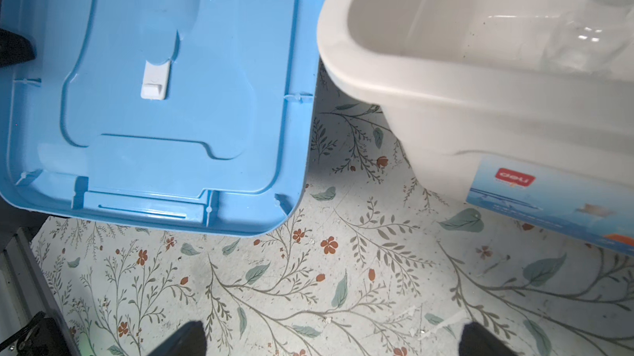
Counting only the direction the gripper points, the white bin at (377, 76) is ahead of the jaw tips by 0.031 metres.
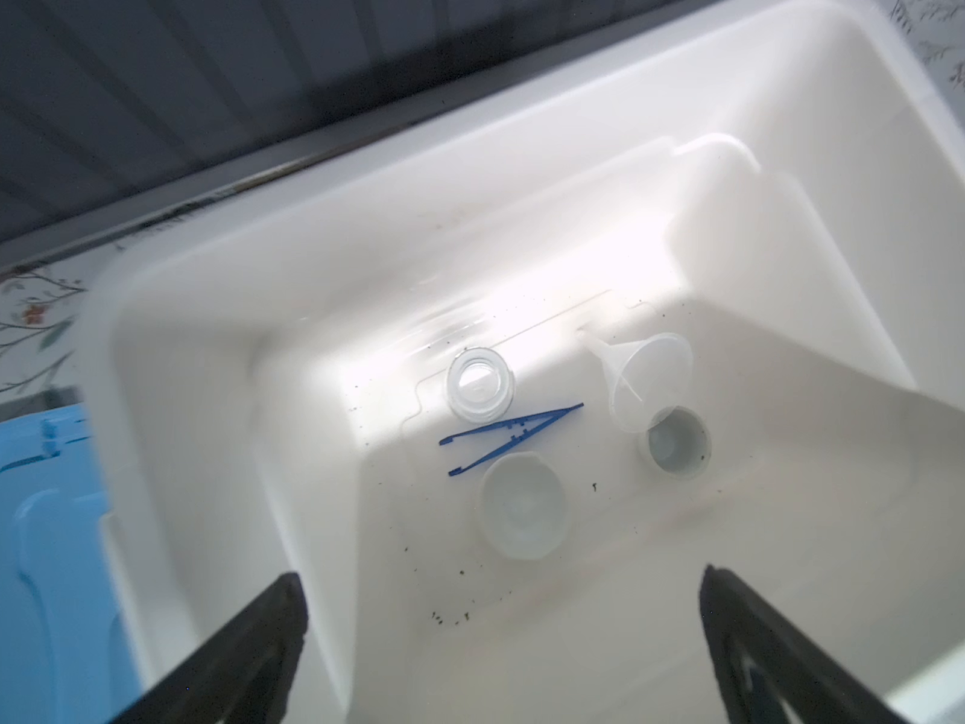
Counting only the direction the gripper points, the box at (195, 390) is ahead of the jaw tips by 0.077 metres.
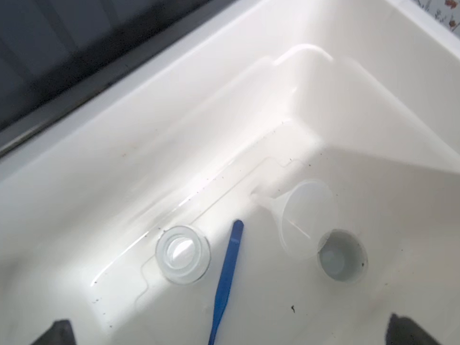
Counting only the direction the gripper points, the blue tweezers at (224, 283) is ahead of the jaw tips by 0.158 metres.
